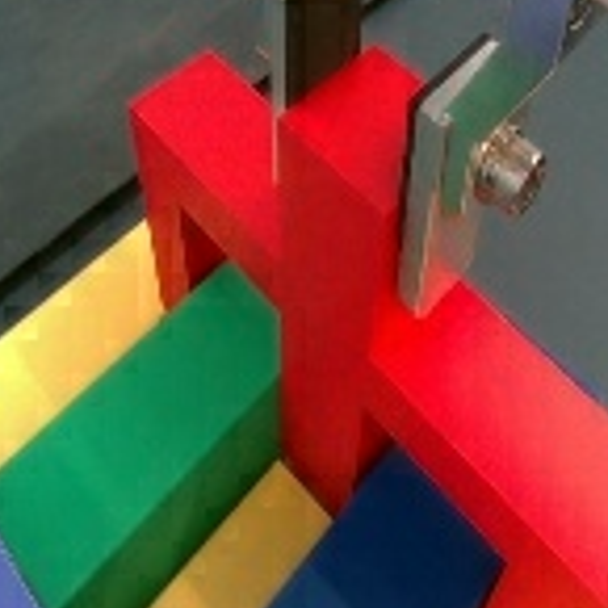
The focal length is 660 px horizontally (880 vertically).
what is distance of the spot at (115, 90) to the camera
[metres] 0.348 metres.
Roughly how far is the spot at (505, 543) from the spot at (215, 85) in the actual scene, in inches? 4.9 inches.
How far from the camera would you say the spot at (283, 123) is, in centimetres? 13.8 centimetres.
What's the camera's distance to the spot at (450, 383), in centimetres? 14.6 centimetres.
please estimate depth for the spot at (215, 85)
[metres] 0.197 metres.
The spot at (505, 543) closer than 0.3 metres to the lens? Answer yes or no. Yes.
